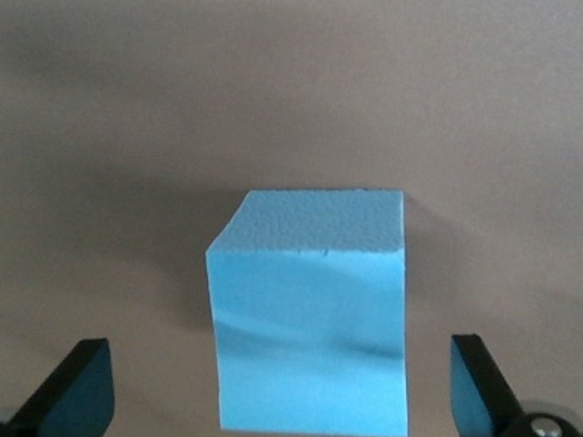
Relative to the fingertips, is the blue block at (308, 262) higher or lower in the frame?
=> higher
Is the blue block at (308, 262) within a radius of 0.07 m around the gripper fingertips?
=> yes
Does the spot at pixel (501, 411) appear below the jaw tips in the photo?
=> yes
